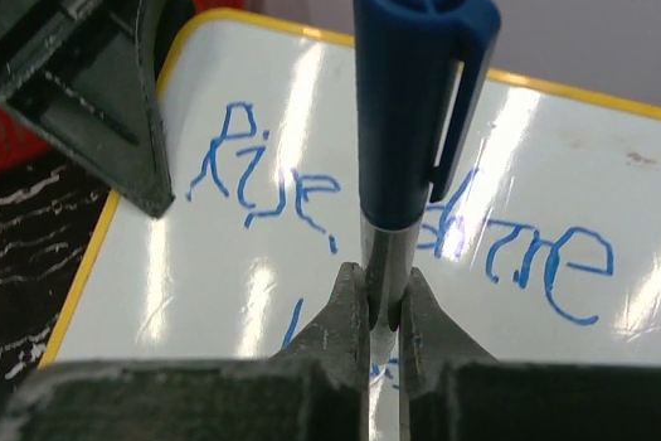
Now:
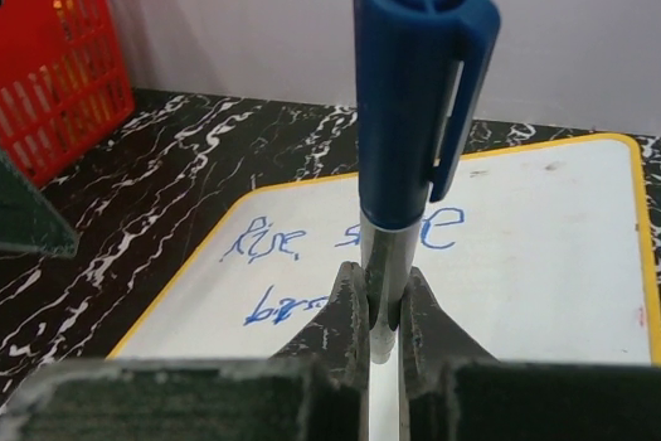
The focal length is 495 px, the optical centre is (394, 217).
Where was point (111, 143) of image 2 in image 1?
hidden
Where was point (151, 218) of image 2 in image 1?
hidden
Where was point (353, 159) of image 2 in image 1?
hidden
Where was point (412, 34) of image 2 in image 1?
on the gripper
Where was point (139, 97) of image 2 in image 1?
hidden
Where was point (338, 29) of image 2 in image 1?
hidden
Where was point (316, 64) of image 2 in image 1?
hidden
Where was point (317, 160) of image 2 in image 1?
hidden
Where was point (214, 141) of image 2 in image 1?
hidden
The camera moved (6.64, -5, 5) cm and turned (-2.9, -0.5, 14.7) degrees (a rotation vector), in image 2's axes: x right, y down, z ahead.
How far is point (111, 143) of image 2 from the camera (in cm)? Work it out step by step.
Same point in image 1: hidden, so can't triangulate
Estimated depth ≈ 58.5 cm
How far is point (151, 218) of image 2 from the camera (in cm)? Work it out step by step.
Same point in image 1: hidden, so can't triangulate
Estimated depth ≈ 47.1 cm
